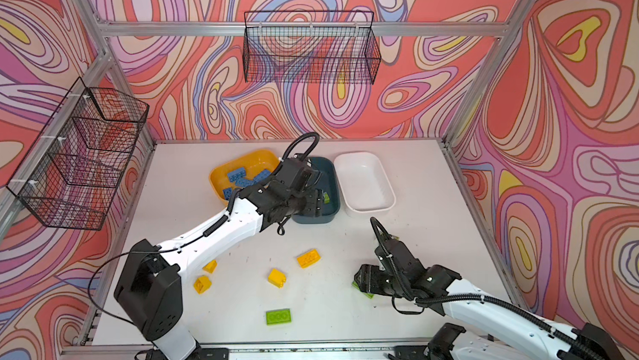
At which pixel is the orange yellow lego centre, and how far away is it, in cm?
(305, 260), 91.6 cm
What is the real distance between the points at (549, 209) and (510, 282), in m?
0.270
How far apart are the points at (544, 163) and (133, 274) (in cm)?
97.8
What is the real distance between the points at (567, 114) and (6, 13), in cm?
126.4
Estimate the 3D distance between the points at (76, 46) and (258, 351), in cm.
93.9
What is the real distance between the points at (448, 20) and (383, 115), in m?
0.375
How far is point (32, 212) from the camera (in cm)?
65.1
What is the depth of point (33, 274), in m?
0.691
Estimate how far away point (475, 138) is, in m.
1.130
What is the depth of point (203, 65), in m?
1.047
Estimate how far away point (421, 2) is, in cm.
90.3
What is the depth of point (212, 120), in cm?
121.8
